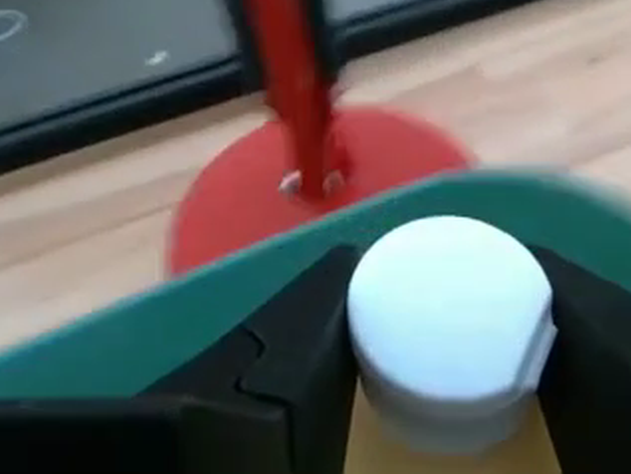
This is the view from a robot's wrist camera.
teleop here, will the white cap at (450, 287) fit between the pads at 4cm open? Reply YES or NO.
YES
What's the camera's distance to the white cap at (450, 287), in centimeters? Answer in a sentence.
Seen from the camera, the white cap at (450, 287) lies at a depth of 8.8cm.
